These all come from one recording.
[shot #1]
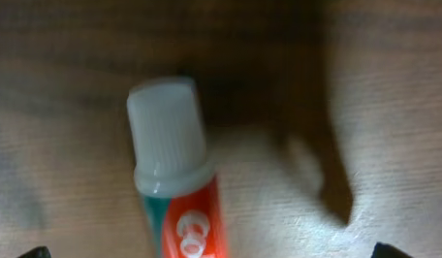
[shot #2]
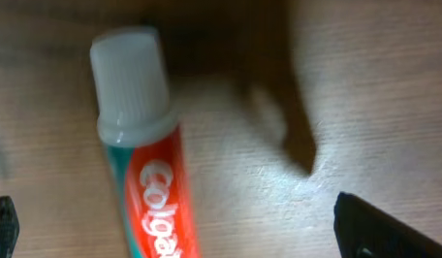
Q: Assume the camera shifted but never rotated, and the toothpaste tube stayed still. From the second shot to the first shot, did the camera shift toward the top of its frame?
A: Yes
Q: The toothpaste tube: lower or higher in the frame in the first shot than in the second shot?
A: Lower
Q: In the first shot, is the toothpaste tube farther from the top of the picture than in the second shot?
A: Yes
